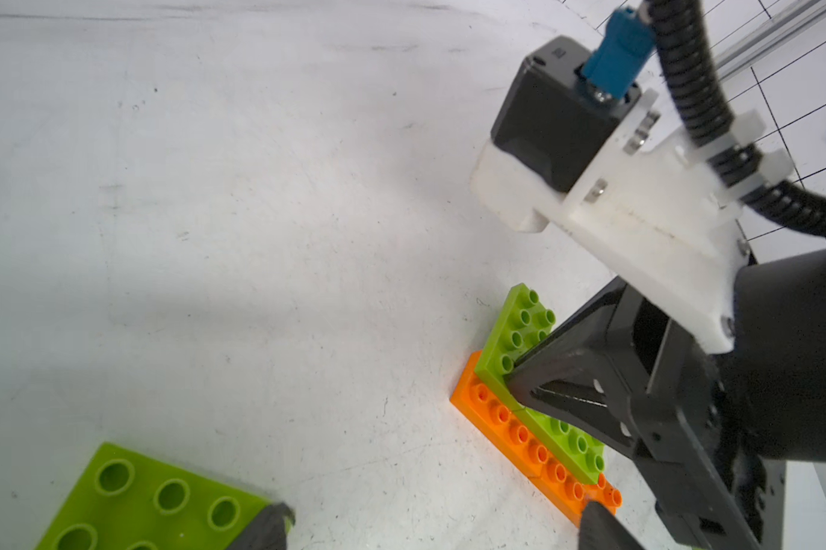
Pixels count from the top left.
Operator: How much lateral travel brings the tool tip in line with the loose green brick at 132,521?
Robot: left by 7.9 cm
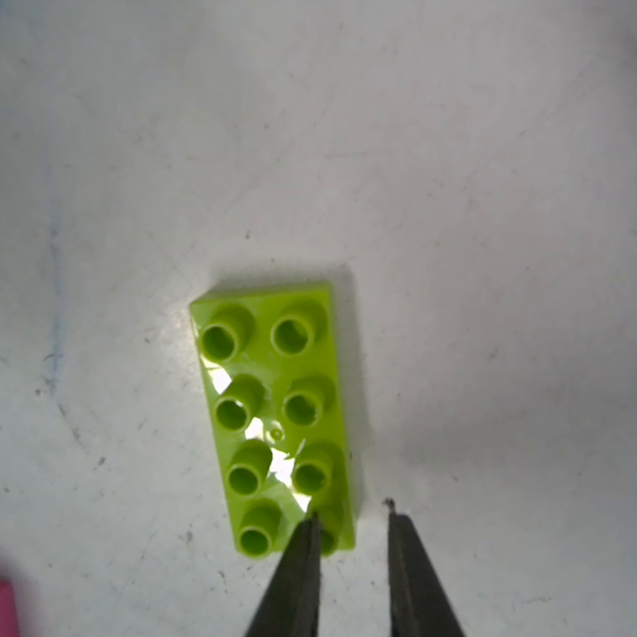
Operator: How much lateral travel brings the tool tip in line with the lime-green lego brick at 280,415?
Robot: left by 1.8 cm
